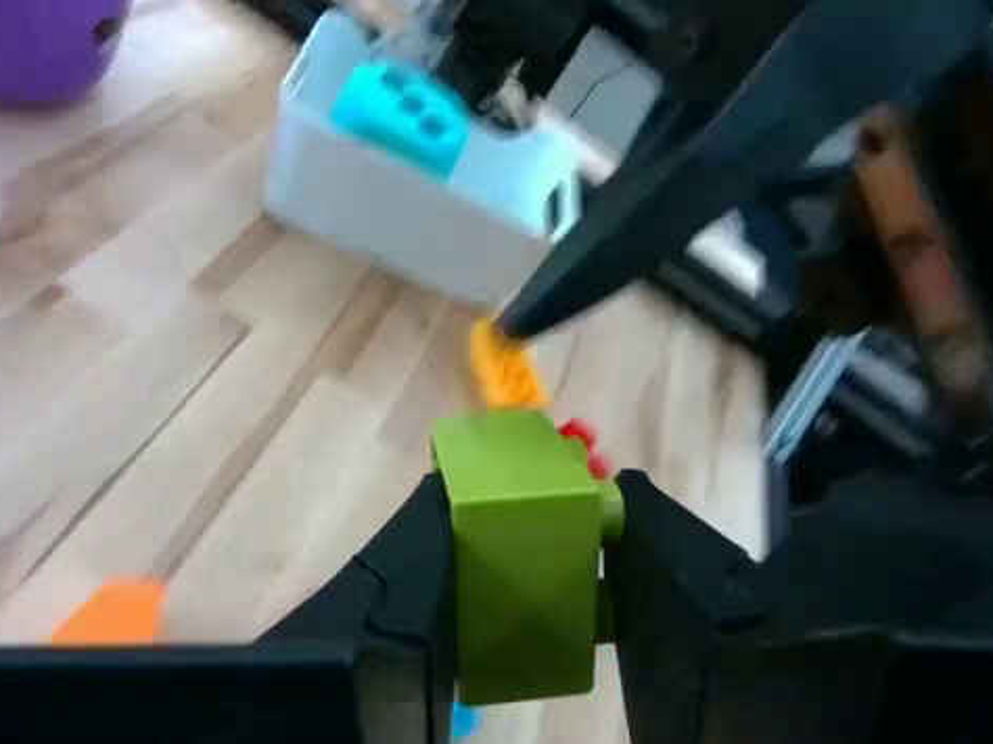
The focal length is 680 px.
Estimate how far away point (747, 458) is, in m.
0.521
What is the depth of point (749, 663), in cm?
5.5
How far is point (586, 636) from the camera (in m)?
0.091
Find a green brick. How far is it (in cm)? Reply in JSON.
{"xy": [515, 548], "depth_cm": 8.6}
